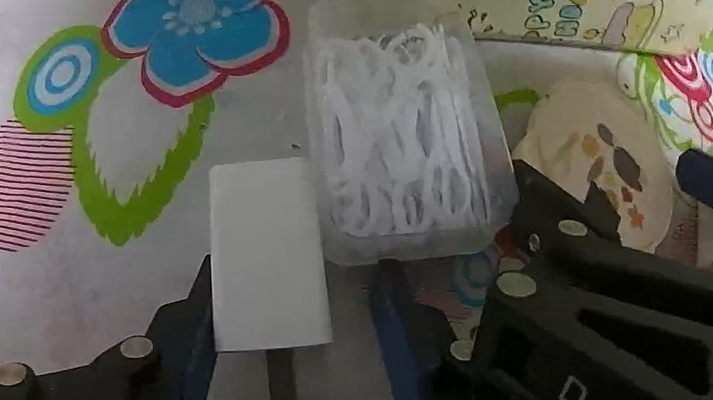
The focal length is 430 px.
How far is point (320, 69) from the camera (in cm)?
13.5
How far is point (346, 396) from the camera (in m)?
0.11
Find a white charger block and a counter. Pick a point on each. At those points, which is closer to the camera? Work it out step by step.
White charger block: at (267, 252), depth ≈ 9.3 cm
Counter: at (13, 200), depth ≈ 14.1 cm
Comparison: 9.3 < 14.1
Closer to the camera: white charger block
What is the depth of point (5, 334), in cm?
11.8
